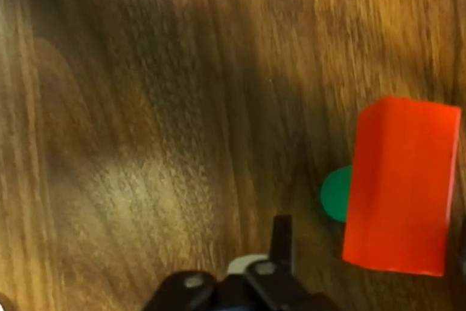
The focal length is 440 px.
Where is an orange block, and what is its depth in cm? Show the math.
Position in the image: (401, 186)
Opposite edges: (387, 271), (408, 98)
Apparent size = √((408 − 387)² + (271 − 98)²) = 174 px
True size ≈ 6.0 cm
Distance = focal length × true size ÷ apparent size = 440 × 6.0 ÷ 174 = 15.2 cm
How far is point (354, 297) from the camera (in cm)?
24.0
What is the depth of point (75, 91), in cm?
21.5
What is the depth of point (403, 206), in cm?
15.2
